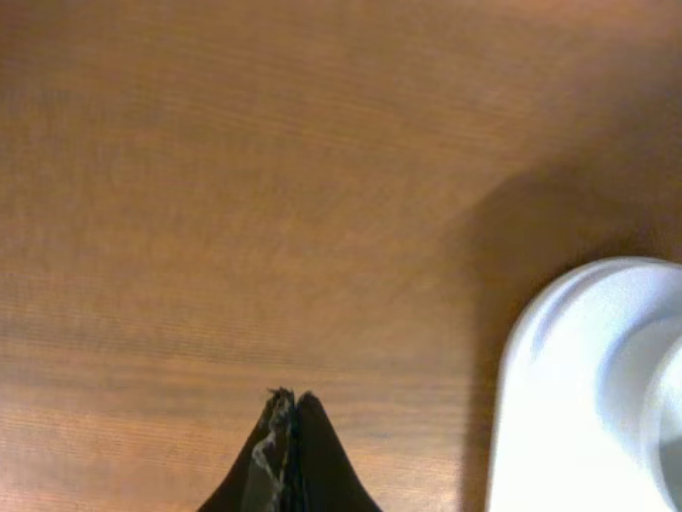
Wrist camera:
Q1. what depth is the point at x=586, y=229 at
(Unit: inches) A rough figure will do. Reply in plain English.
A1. The point at x=586, y=229 appears at a camera distance of 12 in.

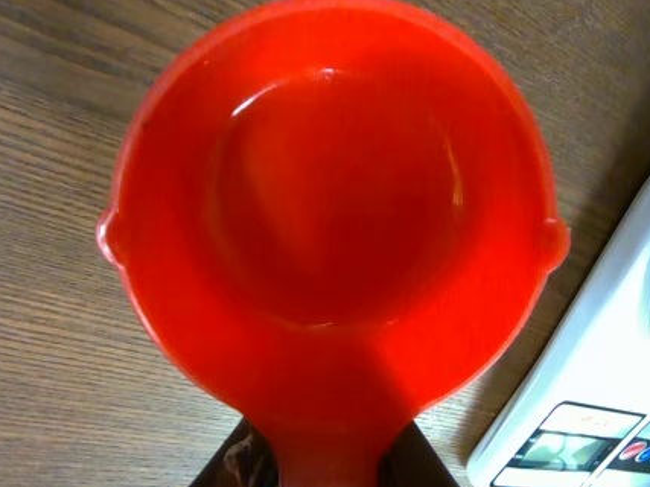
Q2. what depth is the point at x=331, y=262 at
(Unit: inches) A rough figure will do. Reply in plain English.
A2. The point at x=331, y=262 appears at a camera distance of 4 in.

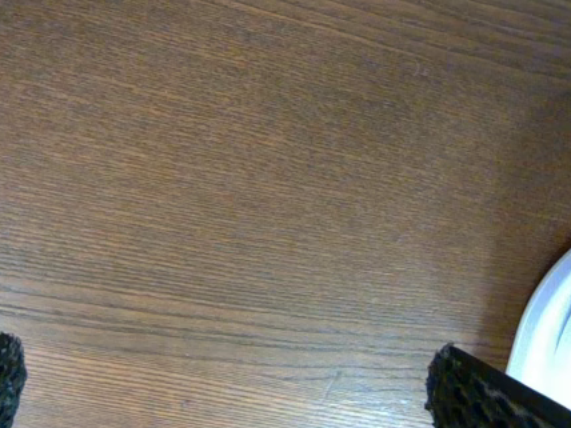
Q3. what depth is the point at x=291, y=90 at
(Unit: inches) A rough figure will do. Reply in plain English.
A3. The point at x=291, y=90 appears at a camera distance of 8 in.

